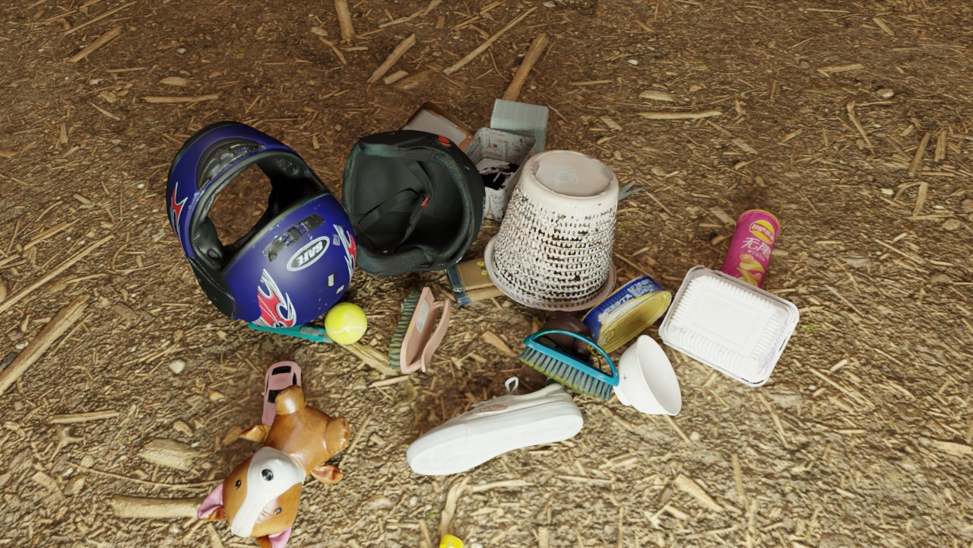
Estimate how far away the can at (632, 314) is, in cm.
107.8
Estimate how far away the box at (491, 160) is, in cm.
134.8
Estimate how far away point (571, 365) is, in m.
0.946
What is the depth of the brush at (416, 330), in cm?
107.5
